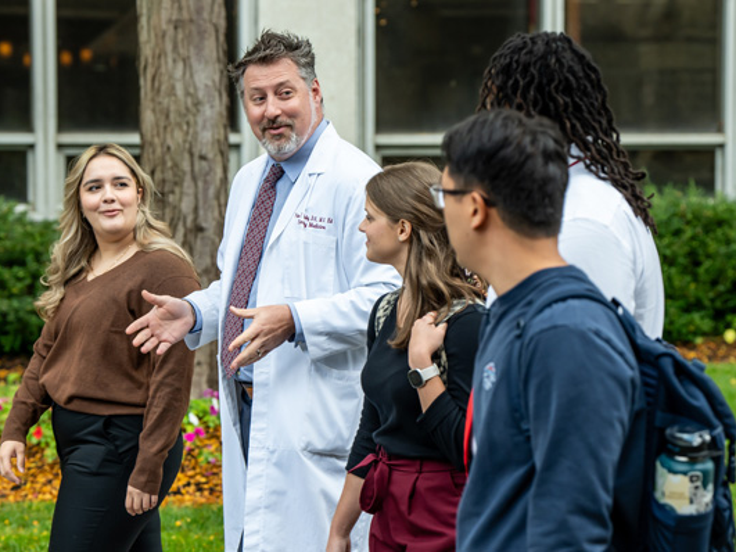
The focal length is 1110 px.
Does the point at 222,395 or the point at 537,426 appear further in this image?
the point at 222,395

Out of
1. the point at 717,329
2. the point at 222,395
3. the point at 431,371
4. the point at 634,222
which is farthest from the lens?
the point at 717,329

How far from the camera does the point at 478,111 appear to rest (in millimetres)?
2288

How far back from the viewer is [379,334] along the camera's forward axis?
3.20 m

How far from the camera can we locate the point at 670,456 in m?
1.85

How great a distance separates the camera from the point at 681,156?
1214 centimetres

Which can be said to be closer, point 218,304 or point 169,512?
point 218,304

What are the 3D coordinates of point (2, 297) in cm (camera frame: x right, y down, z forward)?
(-324, 19, 979)

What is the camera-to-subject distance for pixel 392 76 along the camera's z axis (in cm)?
1156

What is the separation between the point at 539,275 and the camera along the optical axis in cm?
196

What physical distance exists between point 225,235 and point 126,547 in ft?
3.89

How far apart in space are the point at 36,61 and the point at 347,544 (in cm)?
889

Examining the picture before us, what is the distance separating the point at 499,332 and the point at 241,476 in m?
2.10

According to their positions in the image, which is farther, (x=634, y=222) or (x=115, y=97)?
(x=115, y=97)

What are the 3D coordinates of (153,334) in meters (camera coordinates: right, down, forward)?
(-0.71, 0.19, 3.63)

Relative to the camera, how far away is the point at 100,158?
4138mm

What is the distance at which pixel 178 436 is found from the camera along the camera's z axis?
3.87 m

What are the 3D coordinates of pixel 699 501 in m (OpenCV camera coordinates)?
(0.55, 0.38, 1.85)

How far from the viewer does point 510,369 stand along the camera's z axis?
1.93 meters

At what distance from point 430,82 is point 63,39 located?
3.77 metres

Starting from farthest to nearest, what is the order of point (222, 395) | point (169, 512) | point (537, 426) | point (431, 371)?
1. point (169, 512)
2. point (222, 395)
3. point (431, 371)
4. point (537, 426)

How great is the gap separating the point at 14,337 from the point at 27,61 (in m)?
3.01

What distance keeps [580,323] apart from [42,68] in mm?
10098
